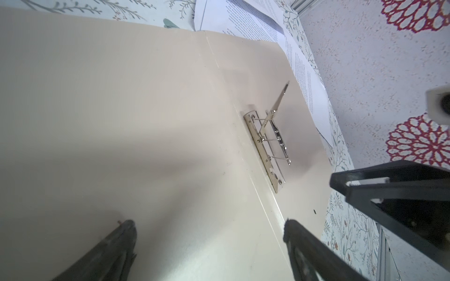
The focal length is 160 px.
With respect to the fingers, the folder at pixel (x=146, y=116) is located on the left.
Along where the gripper points, the separation between its tips and the folder at pixel (x=146, y=116) is 44 millimeters.
